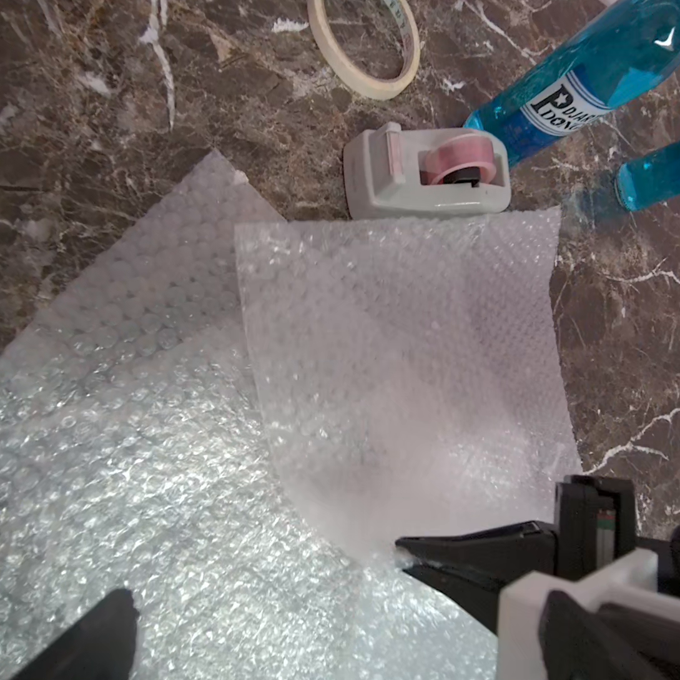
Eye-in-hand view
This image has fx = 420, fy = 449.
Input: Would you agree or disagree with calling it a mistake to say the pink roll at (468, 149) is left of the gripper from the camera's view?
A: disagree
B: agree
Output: B
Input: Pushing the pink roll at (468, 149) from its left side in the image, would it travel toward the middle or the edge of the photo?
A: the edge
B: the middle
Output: A
